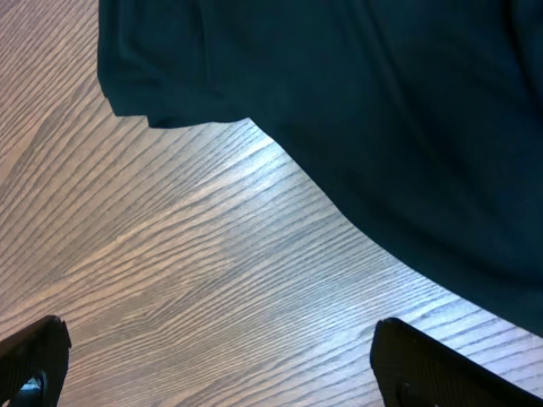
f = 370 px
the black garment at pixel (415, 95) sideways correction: 0.118 m to the right
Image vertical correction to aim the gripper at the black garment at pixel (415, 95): up
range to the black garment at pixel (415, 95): 0.221 m
